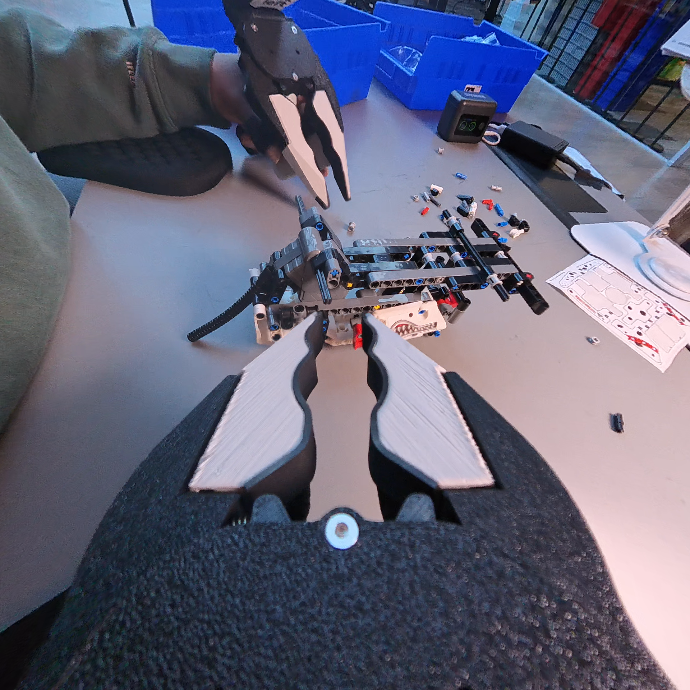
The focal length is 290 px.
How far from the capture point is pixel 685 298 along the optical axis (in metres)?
0.340

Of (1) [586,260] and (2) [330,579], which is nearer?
(2) [330,579]

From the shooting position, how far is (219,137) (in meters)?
0.384

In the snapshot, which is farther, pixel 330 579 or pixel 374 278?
pixel 374 278

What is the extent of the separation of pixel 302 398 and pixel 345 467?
116 mm

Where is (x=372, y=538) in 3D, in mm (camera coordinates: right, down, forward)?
(5, 34, 51)

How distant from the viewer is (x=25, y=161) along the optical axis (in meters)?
0.218

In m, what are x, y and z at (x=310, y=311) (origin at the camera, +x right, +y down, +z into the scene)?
(-0.022, -0.022, 0.187)

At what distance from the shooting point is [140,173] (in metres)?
0.292

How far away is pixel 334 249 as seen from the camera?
171 millimetres

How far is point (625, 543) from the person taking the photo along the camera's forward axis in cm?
18.5

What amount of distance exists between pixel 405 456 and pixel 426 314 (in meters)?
0.156

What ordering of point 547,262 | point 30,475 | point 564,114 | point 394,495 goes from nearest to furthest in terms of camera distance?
point 394,495 < point 30,475 < point 547,262 < point 564,114

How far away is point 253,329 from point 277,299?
60 millimetres

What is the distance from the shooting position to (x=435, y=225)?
35.4 cm

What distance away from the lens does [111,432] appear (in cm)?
17.5

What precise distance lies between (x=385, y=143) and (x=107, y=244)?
16.22 inches

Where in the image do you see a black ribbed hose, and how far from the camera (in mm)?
(220, 317), 200 mm
